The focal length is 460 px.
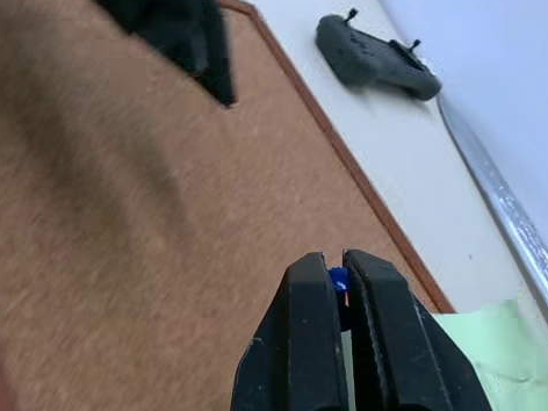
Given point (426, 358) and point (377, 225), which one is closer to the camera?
point (426, 358)

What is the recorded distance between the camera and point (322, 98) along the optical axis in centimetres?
42.6

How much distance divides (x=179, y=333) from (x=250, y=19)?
314mm

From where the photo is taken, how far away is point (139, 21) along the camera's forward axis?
0.562 ft

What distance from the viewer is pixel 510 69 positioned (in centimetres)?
59.9

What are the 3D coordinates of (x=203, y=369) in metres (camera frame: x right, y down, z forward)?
(-0.027, 0.063, 0.173)

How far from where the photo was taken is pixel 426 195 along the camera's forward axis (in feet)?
1.455

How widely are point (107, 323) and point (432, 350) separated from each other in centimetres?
12.7

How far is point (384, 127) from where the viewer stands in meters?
0.482

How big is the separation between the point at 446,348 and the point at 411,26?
2.395 feet

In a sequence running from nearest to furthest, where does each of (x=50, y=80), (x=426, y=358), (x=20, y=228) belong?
(x=426, y=358), (x=20, y=228), (x=50, y=80)

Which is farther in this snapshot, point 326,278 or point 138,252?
point 138,252

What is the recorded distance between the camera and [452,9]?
661mm

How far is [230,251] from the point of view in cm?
22.0

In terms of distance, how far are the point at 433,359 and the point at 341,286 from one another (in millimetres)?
29

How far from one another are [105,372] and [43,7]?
7.62 inches

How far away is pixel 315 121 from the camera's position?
1.206ft

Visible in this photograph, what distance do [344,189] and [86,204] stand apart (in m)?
0.191

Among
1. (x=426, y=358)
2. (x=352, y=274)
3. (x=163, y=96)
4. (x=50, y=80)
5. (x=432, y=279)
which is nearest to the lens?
(x=426, y=358)

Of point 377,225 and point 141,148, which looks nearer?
point 141,148

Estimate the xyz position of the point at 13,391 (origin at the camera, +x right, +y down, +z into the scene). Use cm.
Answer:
(-7.5, 5.4, 13.0)

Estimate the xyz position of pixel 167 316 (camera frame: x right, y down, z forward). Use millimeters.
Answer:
(-41, 44, 178)

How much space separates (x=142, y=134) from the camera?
231mm
